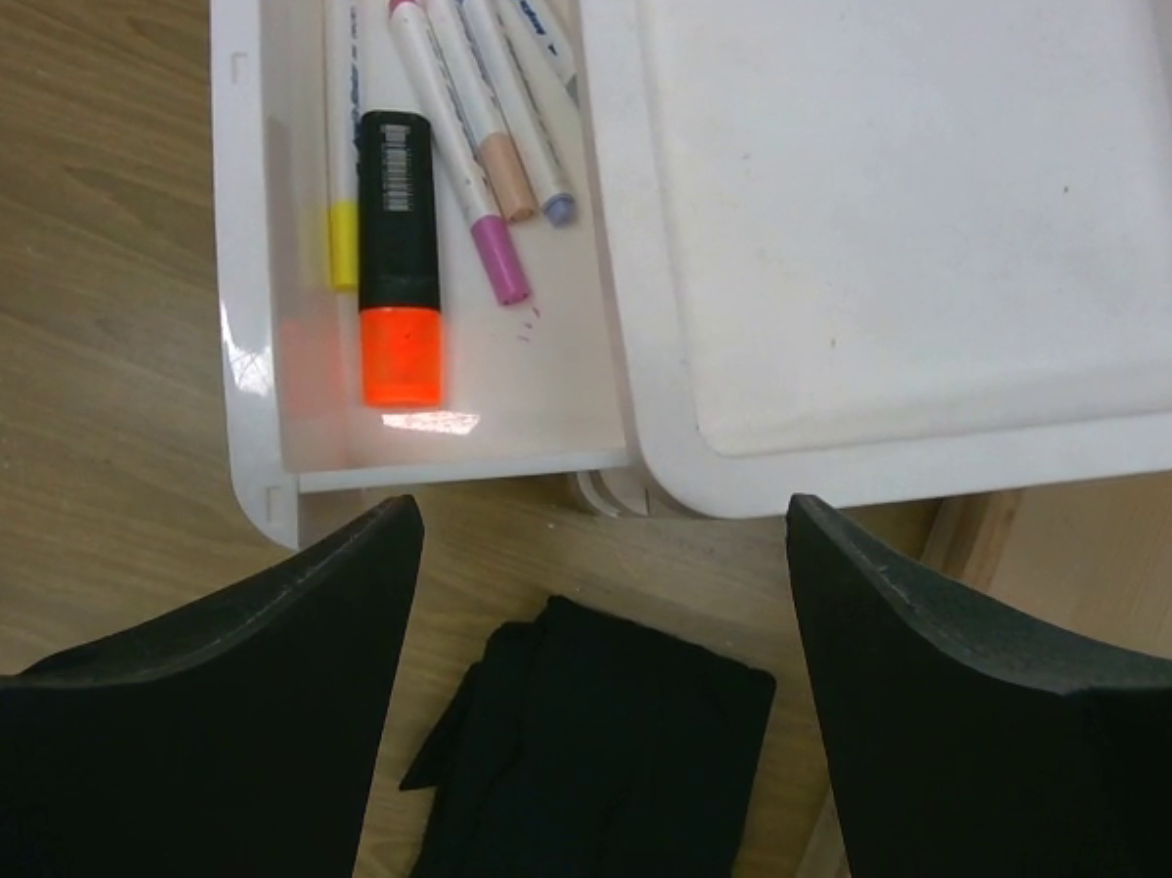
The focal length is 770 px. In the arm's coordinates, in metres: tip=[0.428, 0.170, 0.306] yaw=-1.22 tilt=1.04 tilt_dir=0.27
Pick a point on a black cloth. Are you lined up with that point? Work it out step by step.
Black cloth: at (593, 749)
Going straight down, the gripper lands at: (549, 533)
Gap right in the image ≈ 0.020 m
Gap up in the image ≈ -0.103 m
Image right, in the arm's axes = (cos(yaw), sin(yaw)) = (cos(-1.22), sin(-1.22)) = (0.344, -0.939)
Image up, in the arm's axes = (-sin(yaw), cos(yaw)) = (0.939, 0.344)
Move = gap right × image right + gap up × image up = 0.020 × (0.344, -0.939) + (-0.103) × (0.939, 0.344) = (-0.090, -0.054) m
Goal = tip + move = (0.428, 0.170) + (-0.090, -0.054) = (0.338, 0.116) m
Distance to move = √((-0.090)² + (-0.054)²) = 0.105 m
Lined up (within 0.02 m)? 0.105 ≥ 0.02, so no
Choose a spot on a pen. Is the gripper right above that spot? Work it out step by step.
Pen: at (411, 26)
Going straight down, the gripper lands at: (549, 533)
Gap right in the image ≈ -0.057 m
Gap up in the image ≈ 0.181 m
Image right, in the arm's axes = (cos(yaw), sin(yaw)) = (cos(-1.22), sin(-1.22)) = (0.344, -0.939)
Image up, in the arm's axes = (-sin(yaw), cos(yaw)) = (0.939, 0.344)
Move = gap right × image right + gap up × image up = -0.057 × (0.344, -0.939) + 0.181 × (0.939, 0.344) = (0.150, 0.116) m
Goal = tip + move = (0.428, 0.170) + (0.150, 0.116) = (0.578, 0.286) m
Distance to move = √(0.150² + 0.116²) = 0.190 m
Lined up (within 0.02 m)? 0.190 ≥ 0.02, so no
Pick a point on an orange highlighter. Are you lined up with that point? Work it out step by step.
Orange highlighter: at (402, 329)
Going straight down, the gripper lands at: (549, 533)
Gap right in the image ≈ -0.056 m
Gap up in the image ≈ 0.066 m
Image right, in the arm's axes = (cos(yaw), sin(yaw)) = (cos(-1.22), sin(-1.22)) = (0.344, -0.939)
Image up, in the arm's axes = (-sin(yaw), cos(yaw)) = (0.939, 0.344)
Move = gap right × image right + gap up × image up = -0.056 × (0.344, -0.939) + 0.066 × (0.939, 0.344) = (0.043, 0.075) m
Goal = tip + move = (0.428, 0.170) + (0.043, 0.075) = (0.471, 0.245) m
Distance to move = √(0.043² + 0.075²) = 0.086 m
Lined up (within 0.02 m)? 0.086 ≥ 0.02, so no
